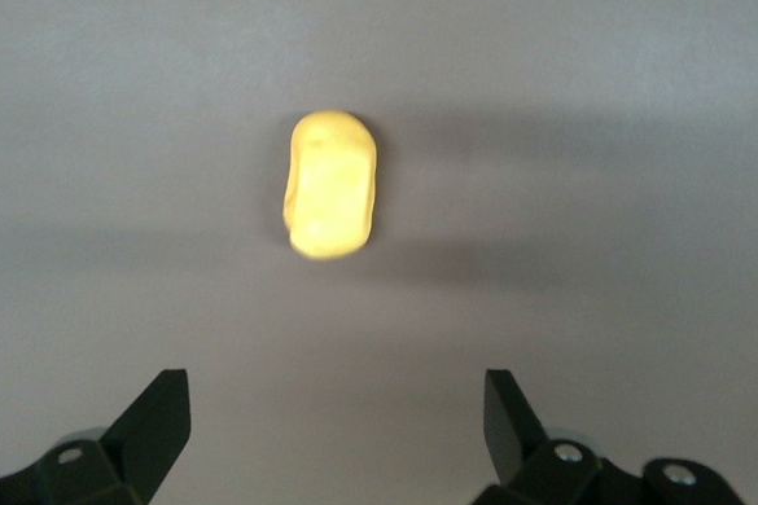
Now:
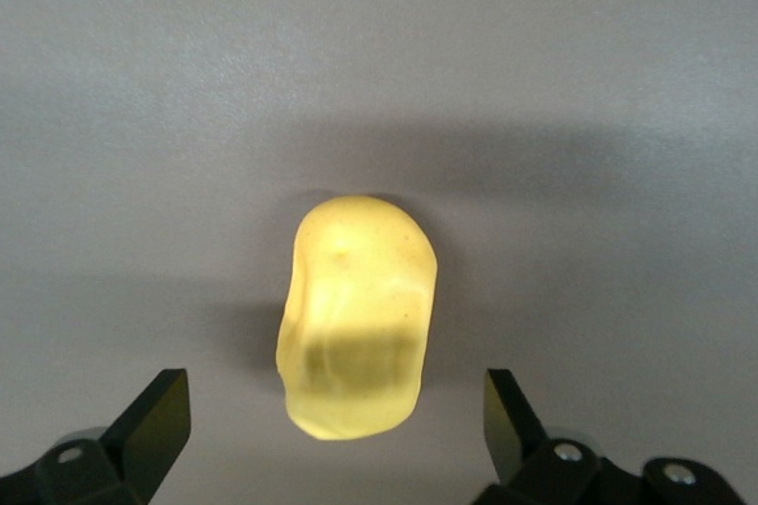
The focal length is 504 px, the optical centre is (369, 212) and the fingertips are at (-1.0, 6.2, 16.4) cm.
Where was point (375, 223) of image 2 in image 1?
[336, 121]
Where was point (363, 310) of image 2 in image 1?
[331, 172]
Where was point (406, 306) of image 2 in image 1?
[355, 167]
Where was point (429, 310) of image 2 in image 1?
[369, 170]
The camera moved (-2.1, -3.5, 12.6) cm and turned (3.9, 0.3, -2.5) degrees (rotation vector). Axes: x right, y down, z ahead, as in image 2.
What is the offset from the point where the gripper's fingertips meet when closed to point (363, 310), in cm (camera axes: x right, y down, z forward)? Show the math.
Match in image 1: (331, 172)
Lens distortion: small
Without the rotation = (331, 172) rotated by (-3.9, -0.3, 2.5) degrees = (329, 205)
Disparity in y = 205 − 310 = -105 px
Pixels from centre = 205 − 212 = -7 px
Depth = (focal length × move down − pixels from centre × move ahead) ÷ disparity = (504 × (-3.5) − (-7) × 12.6) ÷ (-105) = (-1764 − (-88.2)) ÷ (-105) = -1675.8 ÷ (-105) = 16.0 cm
Right of the camera = (x − centre x) × depth ÷ focal length = (363 − 369) × 16.0 ÷ 504 = -0.2 cm
Down from the camera = (y − centre y) × depth ÷ focal length = (310 − 212) × 16.0 ÷ 504 = 3.1 cm
From the fingertips = (right, down, depth) − fingertips = (-0.2, 3.1, 16.0) − (-1.0, 6.2, 16.4) = (0.8, -3.1, -0.4) cm
Between the fingers? no
